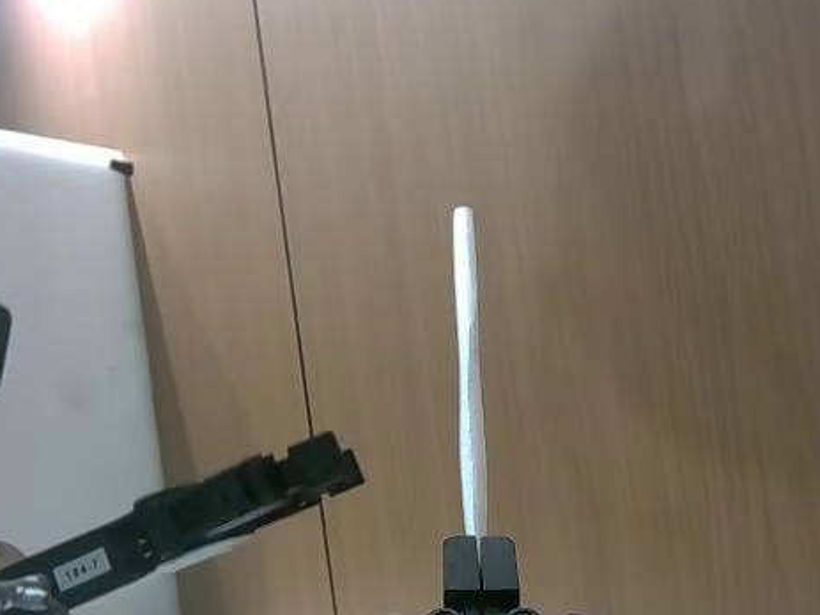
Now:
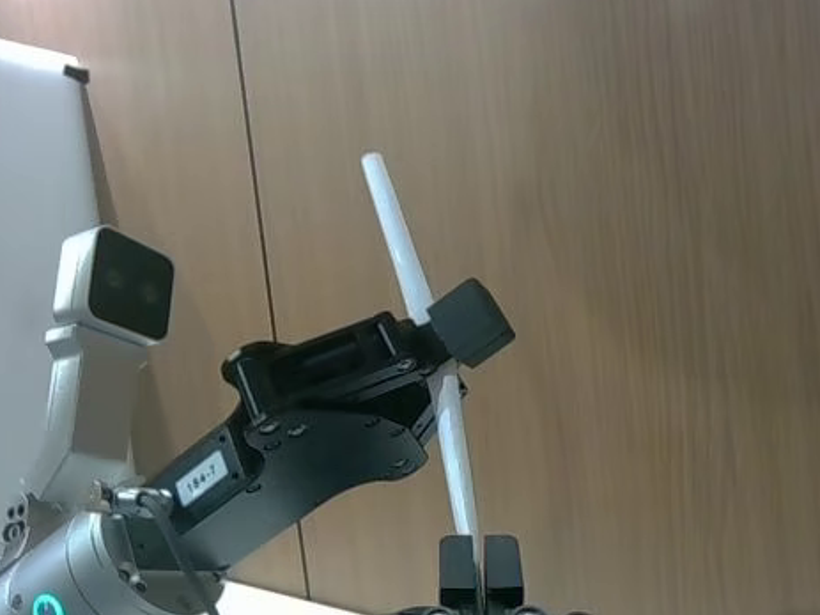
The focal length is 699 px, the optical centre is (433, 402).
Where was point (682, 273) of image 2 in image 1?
[712, 355]
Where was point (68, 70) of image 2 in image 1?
[113, 163]
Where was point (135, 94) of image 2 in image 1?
[175, 183]
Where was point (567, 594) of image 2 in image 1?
out of view
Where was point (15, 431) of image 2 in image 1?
[55, 507]
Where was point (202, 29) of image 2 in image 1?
[239, 123]
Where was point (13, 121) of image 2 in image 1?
[61, 211]
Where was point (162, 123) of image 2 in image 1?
[200, 209]
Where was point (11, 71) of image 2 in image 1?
[61, 166]
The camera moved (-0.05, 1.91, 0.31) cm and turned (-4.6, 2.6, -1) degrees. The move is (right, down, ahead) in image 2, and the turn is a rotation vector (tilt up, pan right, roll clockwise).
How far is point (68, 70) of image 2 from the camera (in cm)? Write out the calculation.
Match in image 1: (113, 163)
Lens distortion: small
Corrected for the turn = (113, 163) rotated by (4.6, -2.6, 1) degrees = (68, 86)
Disparity in y = 86 − 70 = 16 px
Pixels from centre = 86 − 402 = -316 px
Depth = (focal length × move down − pixels from centre × move ahead) ÷ disparity = (699 × 1.91 − (-316) × 0.31) ÷ 16 = (1335.09 − (-97.96)) ÷ 16 = 1433.05 ÷ 16 = 89.6 cm
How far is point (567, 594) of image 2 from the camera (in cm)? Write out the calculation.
Match in image 1: out of view, so can't triangulate
Estimated depth ≈ 52.4 cm
